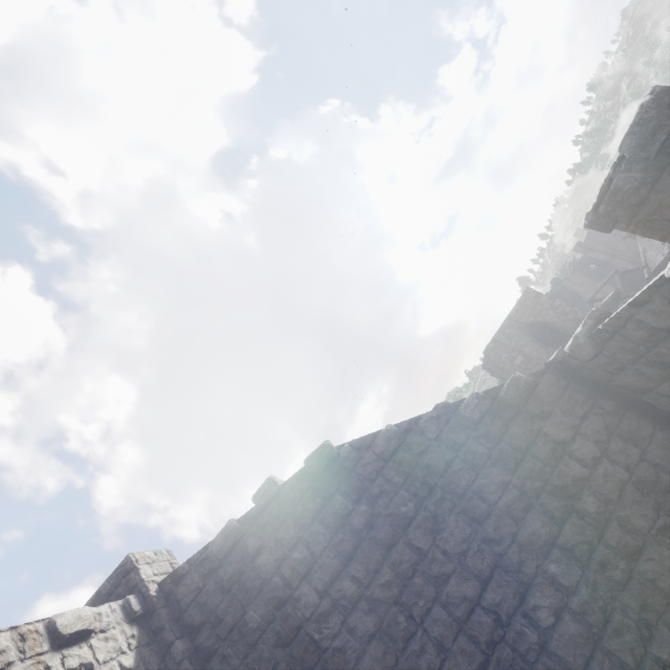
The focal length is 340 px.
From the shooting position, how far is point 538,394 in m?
6.68

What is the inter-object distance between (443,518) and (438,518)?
91 mm

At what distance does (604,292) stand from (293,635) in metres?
74.9

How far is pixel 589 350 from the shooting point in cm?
580

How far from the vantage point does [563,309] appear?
24.1m

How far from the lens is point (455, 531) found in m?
5.88

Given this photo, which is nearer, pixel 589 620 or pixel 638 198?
pixel 638 198

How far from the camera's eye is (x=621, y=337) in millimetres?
5215

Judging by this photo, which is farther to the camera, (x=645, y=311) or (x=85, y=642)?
(x=85, y=642)

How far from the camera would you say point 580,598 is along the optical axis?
5066 mm

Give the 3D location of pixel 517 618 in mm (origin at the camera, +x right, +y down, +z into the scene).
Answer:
(2797, 4336, 5129)

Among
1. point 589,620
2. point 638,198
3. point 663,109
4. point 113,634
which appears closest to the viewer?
point 663,109

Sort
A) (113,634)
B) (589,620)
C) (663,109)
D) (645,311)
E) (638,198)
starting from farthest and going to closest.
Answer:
(113,634), (589,620), (645,311), (638,198), (663,109)

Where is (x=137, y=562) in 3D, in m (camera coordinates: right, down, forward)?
(-4.10, 4.73, 6.95)

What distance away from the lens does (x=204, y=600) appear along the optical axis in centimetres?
643

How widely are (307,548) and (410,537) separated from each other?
1972 mm

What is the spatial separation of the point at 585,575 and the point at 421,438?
313cm

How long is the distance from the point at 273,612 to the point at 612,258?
6979cm

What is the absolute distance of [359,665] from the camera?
17.6 feet

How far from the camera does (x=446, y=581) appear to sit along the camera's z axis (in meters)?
5.57

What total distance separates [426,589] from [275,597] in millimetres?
2721

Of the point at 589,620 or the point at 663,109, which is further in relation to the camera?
the point at 589,620

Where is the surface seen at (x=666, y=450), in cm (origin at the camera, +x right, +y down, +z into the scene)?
(566, 197, 572)
